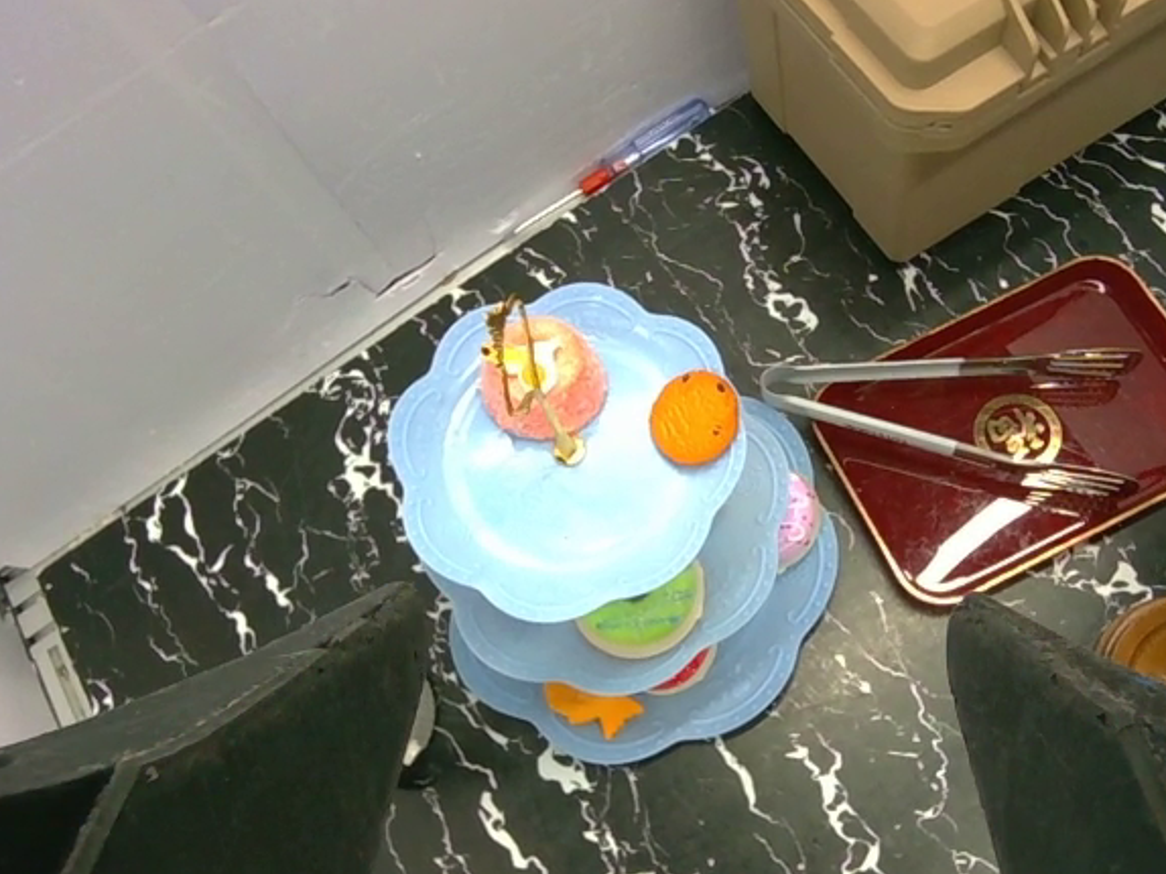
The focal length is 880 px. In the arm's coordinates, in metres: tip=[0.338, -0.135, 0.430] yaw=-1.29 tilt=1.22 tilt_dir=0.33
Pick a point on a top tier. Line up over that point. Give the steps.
Top tier: pixel (549, 535)
Where the gripper would land: (769, 745)
Offset right in the picture ≈ -0.085 m
Offset up in the picture ≈ 0.076 m
Picture right, in the arm's axes = (cos(yaw), sin(yaw)) = (cos(-1.29), sin(-1.29)) = (0.277, -0.961)
Picture up, in the arm's axes = (-sin(yaw), cos(yaw)) = (0.961, 0.277)
Move = offset right · picture right + offset up · picture up = -0.085 · (0.277, -0.961) + 0.076 · (0.961, 0.277) = (0.049, 0.103) m
Goal = tip + move = (0.338, -0.135) + (0.049, 0.103) = (0.387, -0.032) m
Length of the move = √(0.049² + 0.103²) = 0.114 m
Lined up before the move (within 0.02 m)? 0.114 ≥ 0.02, so no
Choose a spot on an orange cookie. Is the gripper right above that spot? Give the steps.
Orange cookie: pixel (697, 409)
Where the gripper would land: (769, 745)
Offset right in the picture ≈ -0.022 m
Offset up in the picture ≈ 0.131 m
Picture right, in the arm's axes = (cos(yaw), sin(yaw)) = (cos(-1.29), sin(-1.29)) = (0.277, -0.961)
Picture up, in the arm's axes = (-sin(yaw), cos(yaw)) = (0.961, 0.277)
Move = offset right · picture right + offset up · picture up = -0.022 · (0.277, -0.961) + 0.131 · (0.961, 0.277) = (0.120, 0.057) m
Goal = tip + move = (0.338, -0.135) + (0.120, 0.057) = (0.458, -0.078) m
Length of the move = √(0.120² + 0.057²) = 0.133 m
Lined up (within 0.02 m)? 0.133 ≥ 0.02, so no
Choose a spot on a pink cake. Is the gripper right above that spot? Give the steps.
Pink cake: pixel (571, 372)
Where the gripper would land: (769, 745)
Offset right in the picture ≈ -0.074 m
Offset up in the picture ≈ 0.142 m
Picture right, in the arm's axes = (cos(yaw), sin(yaw)) = (cos(-1.29), sin(-1.29)) = (0.277, -0.961)
Picture up, in the arm's axes = (-sin(yaw), cos(yaw)) = (0.961, 0.277)
Move = offset right · picture right + offset up · picture up = -0.074 · (0.277, -0.961) + 0.142 · (0.961, 0.277) = (0.116, 0.110) m
Goal = tip + move = (0.338, -0.135) + (0.116, 0.110) = (0.454, -0.025) m
Length of the move = √(0.116² + 0.110²) = 0.160 m
Lined up (within 0.02 m)? 0.160 ≥ 0.02, so no
